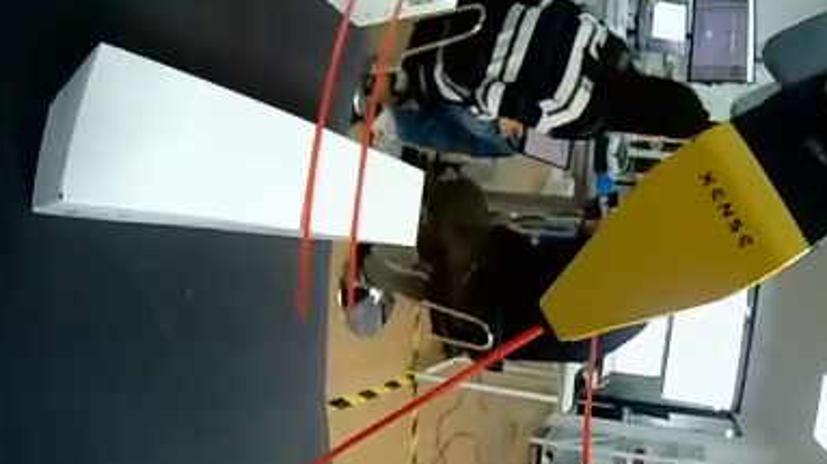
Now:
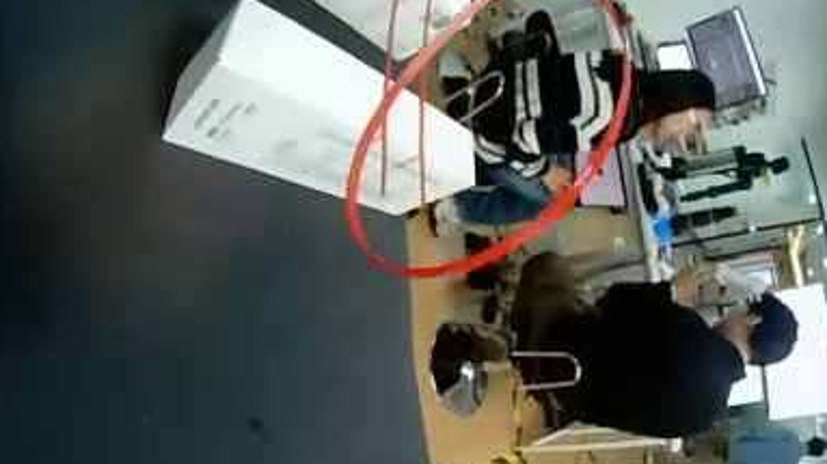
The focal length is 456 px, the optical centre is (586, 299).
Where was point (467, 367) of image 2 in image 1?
[376, 292]
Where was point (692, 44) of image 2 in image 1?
[693, 8]
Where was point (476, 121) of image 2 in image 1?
[443, 52]
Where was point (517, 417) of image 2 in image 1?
[416, 341]
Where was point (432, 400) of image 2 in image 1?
[336, 319]
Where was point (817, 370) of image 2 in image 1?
[719, 364]
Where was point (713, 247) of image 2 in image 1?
hidden
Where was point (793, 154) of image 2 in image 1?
hidden
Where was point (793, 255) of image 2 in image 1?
hidden
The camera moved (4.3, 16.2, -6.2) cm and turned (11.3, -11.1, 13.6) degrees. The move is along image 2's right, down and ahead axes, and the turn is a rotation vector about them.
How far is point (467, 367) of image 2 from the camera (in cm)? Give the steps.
Match in image 1: (376, 292)
Lens distortion: too large to triangulate
Estimated depth ≈ 170.3 cm
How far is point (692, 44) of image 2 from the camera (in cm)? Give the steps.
Match in image 1: (693, 8)
Lens distortion: too large to triangulate
Estimated depth ≈ 232.0 cm
